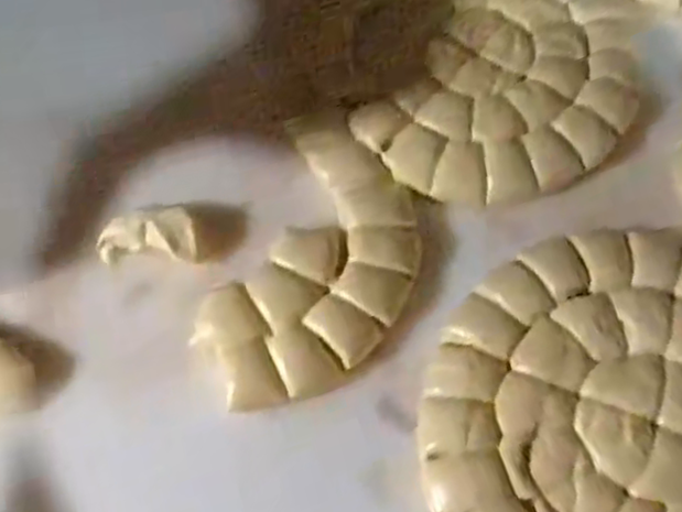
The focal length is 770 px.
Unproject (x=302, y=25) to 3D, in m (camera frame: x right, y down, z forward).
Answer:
(-0.033, -0.197, 0.656)

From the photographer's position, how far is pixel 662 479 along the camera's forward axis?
48.1 cm

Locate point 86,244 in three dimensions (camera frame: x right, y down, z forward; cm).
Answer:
(-19.3, -0.8, 58.4)

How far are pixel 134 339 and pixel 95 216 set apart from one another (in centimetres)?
11.0

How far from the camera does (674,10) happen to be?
2.227 feet

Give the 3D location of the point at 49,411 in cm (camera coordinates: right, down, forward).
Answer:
(-20.1, 10.7, 53.0)

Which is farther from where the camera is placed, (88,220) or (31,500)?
(88,220)

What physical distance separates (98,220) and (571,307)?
1.175ft

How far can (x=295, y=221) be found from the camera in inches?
22.94

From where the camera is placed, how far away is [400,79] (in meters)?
0.613

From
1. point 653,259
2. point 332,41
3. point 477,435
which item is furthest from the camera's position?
point 332,41

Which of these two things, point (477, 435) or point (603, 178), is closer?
point (477, 435)

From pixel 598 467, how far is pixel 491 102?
285 mm

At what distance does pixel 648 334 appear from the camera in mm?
524

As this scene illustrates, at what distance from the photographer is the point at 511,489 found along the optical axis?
1.602 ft

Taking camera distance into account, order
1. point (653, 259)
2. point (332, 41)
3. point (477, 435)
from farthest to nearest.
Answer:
point (332, 41), point (653, 259), point (477, 435)

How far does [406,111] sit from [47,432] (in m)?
0.354

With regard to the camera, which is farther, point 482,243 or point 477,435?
point 482,243

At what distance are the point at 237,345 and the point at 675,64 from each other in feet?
1.473

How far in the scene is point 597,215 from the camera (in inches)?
23.24

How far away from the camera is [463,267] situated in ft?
1.858

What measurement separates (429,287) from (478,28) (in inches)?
9.74

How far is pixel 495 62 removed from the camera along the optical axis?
63.9 centimetres
